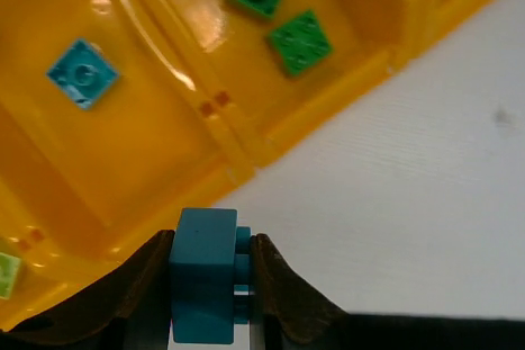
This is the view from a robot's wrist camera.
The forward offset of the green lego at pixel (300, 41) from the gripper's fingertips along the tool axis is 16.6 cm.
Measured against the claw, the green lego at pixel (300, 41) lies right.
